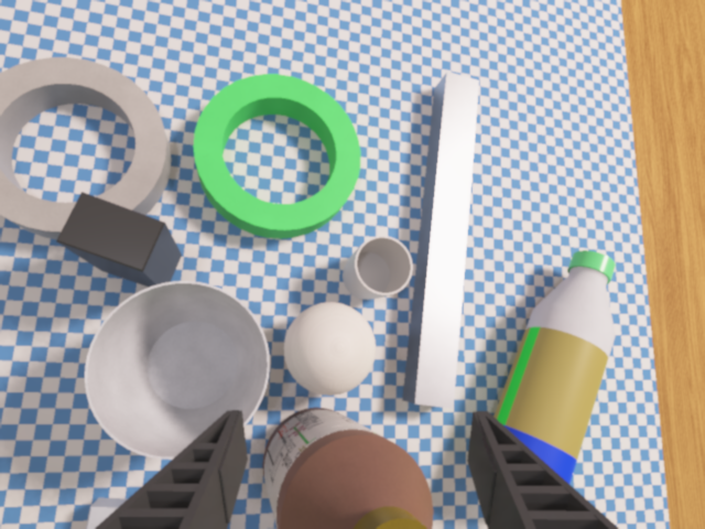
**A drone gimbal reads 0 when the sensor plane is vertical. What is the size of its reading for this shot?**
72 deg.

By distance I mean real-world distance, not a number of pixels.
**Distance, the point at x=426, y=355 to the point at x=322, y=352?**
8.3 cm.

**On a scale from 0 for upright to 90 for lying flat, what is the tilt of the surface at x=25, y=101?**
0 deg.

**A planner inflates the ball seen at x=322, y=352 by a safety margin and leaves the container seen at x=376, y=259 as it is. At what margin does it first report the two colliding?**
1.3 cm.

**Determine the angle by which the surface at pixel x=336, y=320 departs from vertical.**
56 deg.

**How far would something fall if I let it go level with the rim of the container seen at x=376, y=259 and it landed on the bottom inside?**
3.7 cm.

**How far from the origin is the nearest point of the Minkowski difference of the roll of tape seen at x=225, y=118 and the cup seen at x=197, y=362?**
5.7 cm.

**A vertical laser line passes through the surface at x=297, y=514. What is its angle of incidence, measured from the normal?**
58 deg.

